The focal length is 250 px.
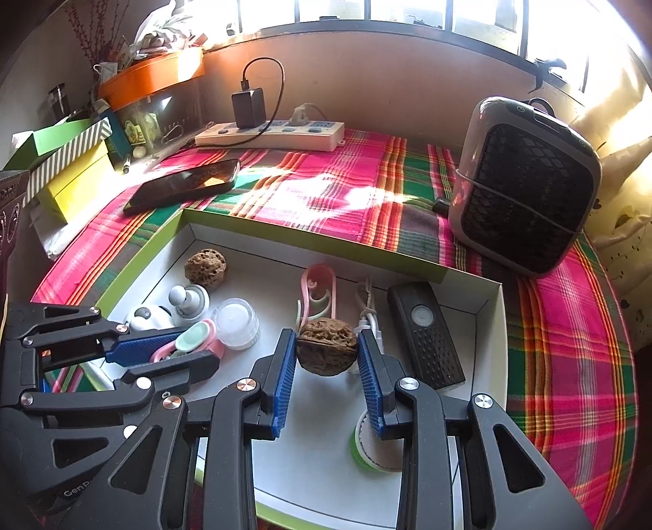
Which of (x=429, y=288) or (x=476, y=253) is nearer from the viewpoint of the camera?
(x=429, y=288)

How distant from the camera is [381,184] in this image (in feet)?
0.856

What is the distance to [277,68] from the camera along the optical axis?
0.370 meters

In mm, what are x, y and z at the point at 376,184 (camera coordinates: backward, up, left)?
(-259, 98, -57)

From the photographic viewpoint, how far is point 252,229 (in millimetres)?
167

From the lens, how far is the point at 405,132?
1.269ft

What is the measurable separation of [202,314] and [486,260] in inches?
8.72

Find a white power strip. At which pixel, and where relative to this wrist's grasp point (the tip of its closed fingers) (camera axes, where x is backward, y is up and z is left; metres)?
(271, 137), offset (-0.194, 0.235, 0.078)

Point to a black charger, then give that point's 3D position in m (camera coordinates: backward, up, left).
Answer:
(247, 107), at (-0.314, 0.257, 0.118)

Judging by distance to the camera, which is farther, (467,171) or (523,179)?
(467,171)

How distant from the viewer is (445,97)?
31.1 centimetres

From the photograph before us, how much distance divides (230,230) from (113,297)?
103mm

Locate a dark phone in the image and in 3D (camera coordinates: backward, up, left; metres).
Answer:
(183, 186), at (-0.253, 0.104, 0.167)

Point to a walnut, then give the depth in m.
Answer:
(327, 347), 0.109 m

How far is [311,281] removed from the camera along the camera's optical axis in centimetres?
15.0

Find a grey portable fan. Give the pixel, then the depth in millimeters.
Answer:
(526, 188), 125 millimeters

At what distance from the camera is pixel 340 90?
373mm

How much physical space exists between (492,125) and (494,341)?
0.137m

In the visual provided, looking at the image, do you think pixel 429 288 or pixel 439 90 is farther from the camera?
pixel 439 90

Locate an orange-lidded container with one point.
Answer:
(153, 78)

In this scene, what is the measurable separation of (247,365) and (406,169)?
284 millimetres

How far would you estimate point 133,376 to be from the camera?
8.2 cm

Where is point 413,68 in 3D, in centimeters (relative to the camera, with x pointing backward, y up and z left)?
(-29.6, 34.4, -15.0)
